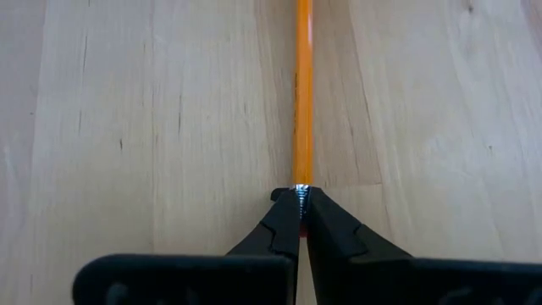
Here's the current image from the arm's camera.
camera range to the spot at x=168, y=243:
88 millimeters
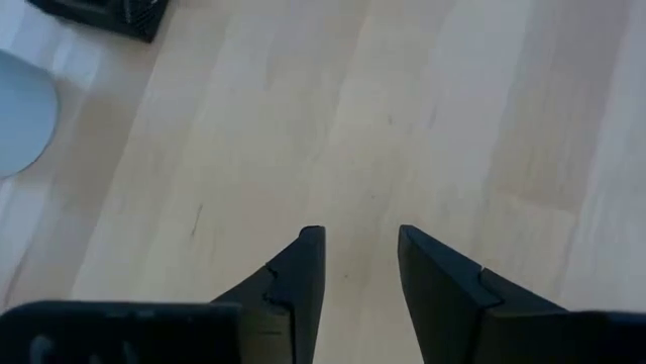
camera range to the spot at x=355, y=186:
191 millimeters
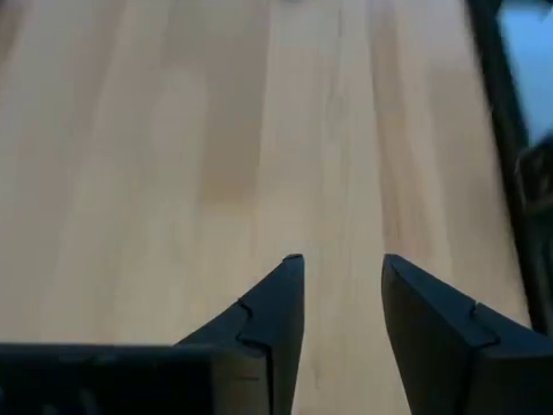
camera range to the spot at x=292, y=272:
92 millimeters
